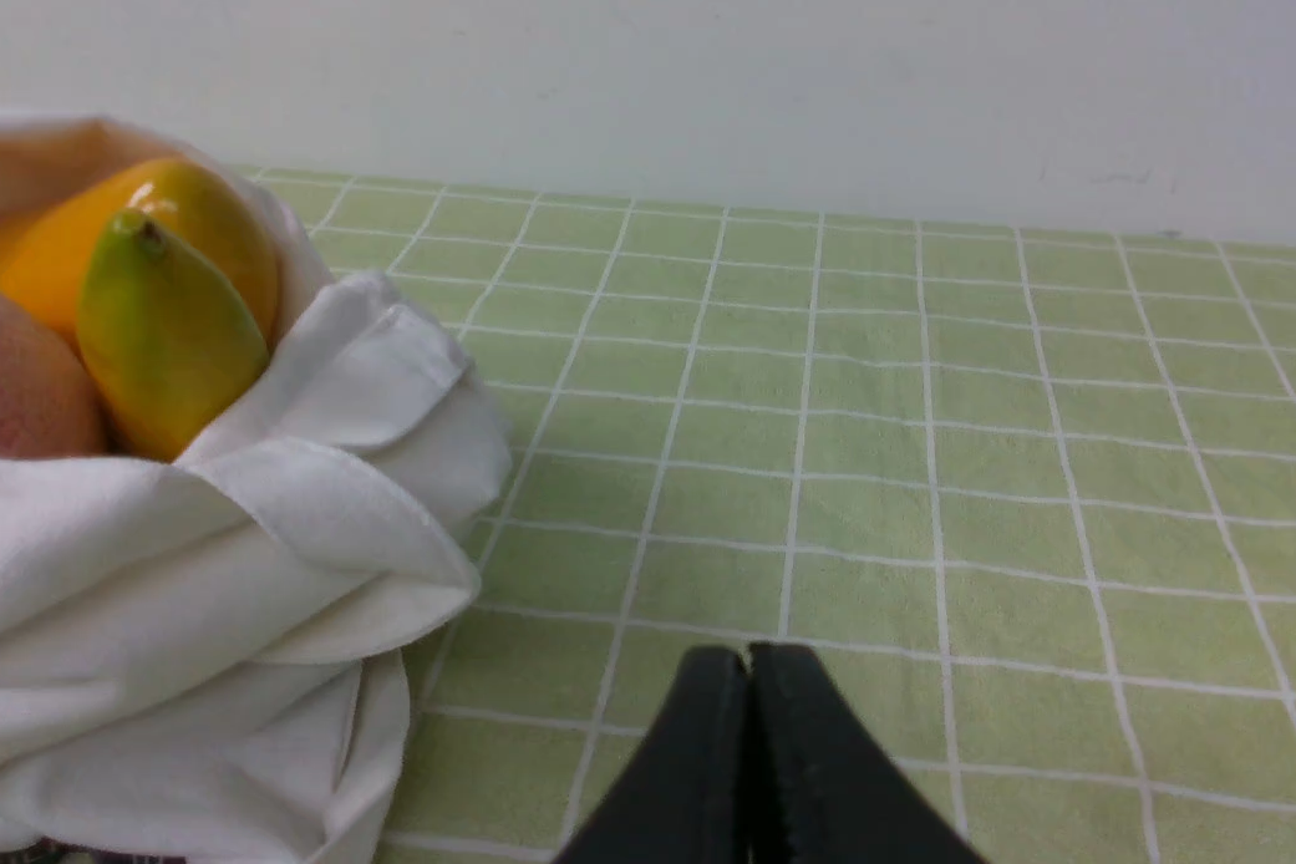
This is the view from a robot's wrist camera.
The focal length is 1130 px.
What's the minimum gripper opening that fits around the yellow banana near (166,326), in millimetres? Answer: Approximately 39 mm.
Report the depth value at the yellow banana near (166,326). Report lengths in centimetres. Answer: The camera is 23.4 cm from the yellow banana near (166,326).
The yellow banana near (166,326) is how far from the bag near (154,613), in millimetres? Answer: It's about 63 mm.
